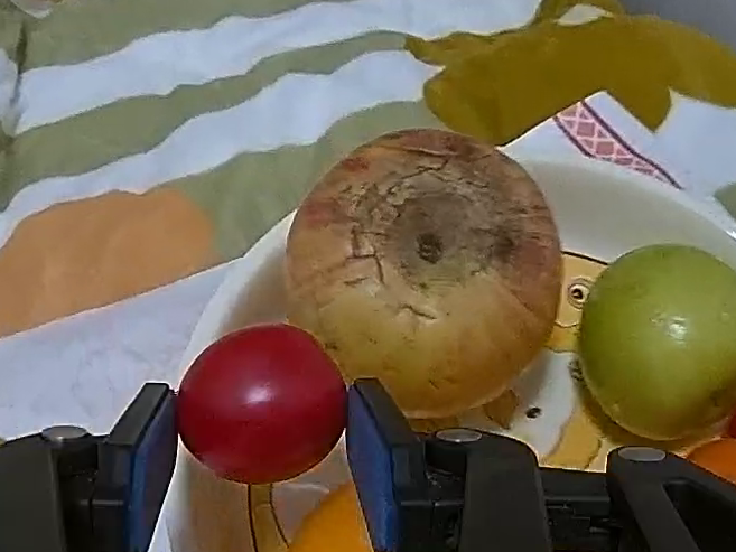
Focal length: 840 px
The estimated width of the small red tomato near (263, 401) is 31 mm.
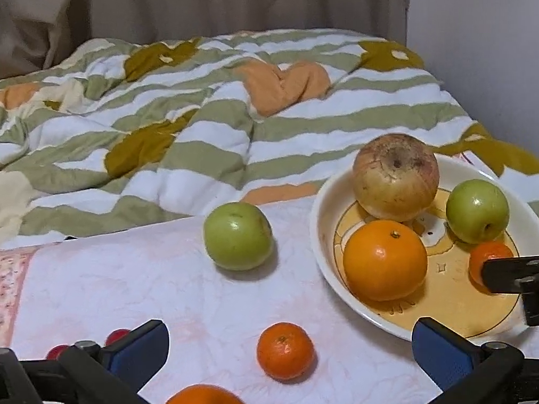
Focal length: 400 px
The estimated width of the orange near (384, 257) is 58 mm.
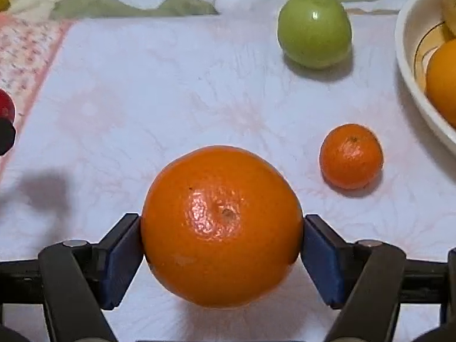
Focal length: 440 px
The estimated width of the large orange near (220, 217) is 49 mm.
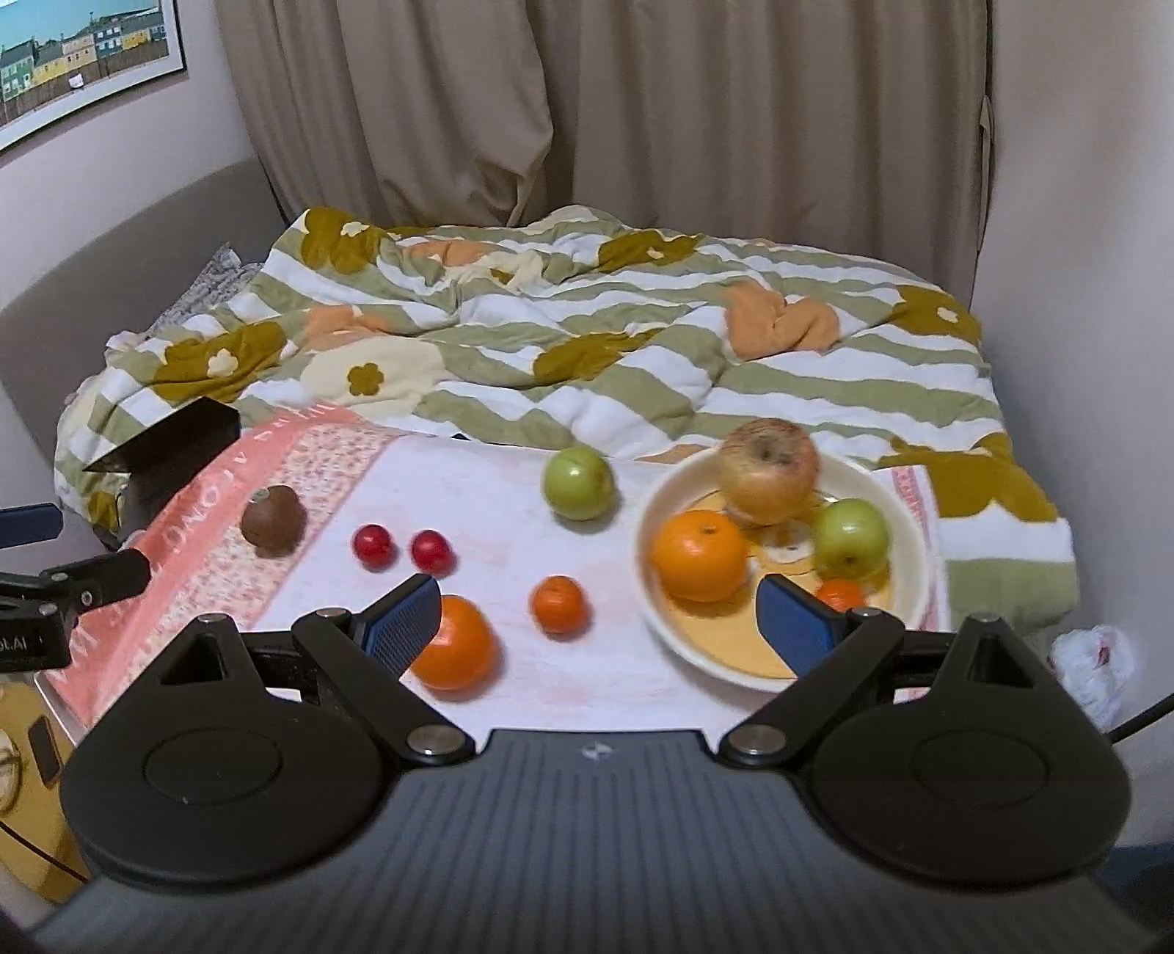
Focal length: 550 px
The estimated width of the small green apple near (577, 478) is 51 mm.
